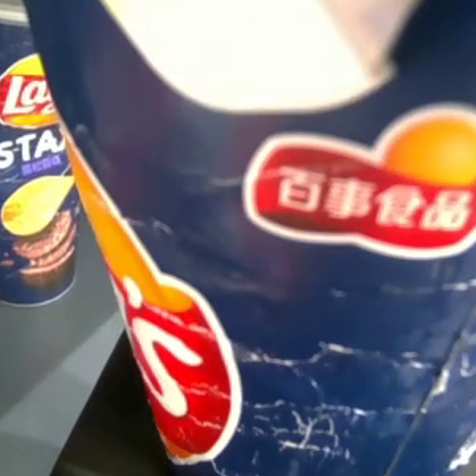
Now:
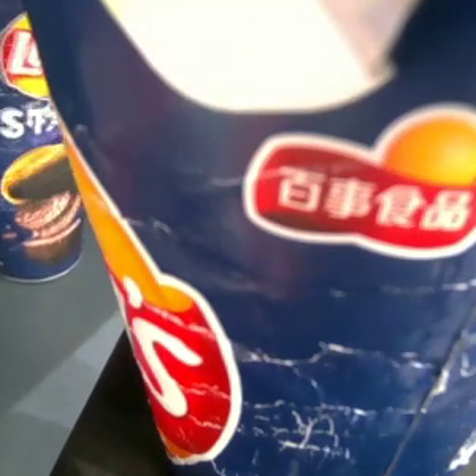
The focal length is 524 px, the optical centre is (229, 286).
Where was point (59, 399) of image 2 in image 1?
[44, 412]
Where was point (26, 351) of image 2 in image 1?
[12, 367]
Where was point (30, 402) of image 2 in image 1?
[16, 416]
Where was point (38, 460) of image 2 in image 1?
[24, 473]
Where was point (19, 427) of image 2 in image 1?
[6, 441]
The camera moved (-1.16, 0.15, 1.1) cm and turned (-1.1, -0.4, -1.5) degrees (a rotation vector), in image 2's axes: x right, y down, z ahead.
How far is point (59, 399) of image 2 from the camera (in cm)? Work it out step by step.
In image 1: (44, 412)
Lens distortion: small
With the camera's turn undone = (44, 412) rotated by (1.1, 0.4, 1.5) degrees = (46, 396)
Parallax in x = 46 - 59 = -13 px
Pixels from centre = 46 - 229 = -183 px
Depth = (focal length * move right - pixels from centre * move ahead) / parallax = (524 * (-1.16) - (-183) * 1.1) / (-13) = (-607.84 - (-201.3)) / (-13) = -406.54 / (-13) = 31.3 cm
